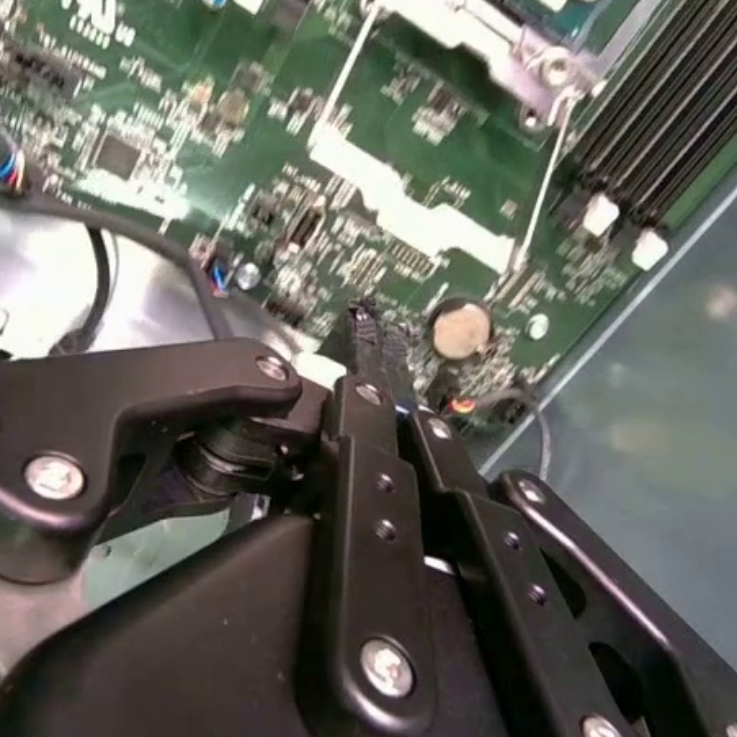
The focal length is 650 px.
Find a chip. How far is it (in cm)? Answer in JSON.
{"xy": [118, 159], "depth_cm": 19.5}
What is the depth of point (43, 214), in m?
0.196
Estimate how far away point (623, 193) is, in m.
0.196
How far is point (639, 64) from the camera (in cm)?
18.2
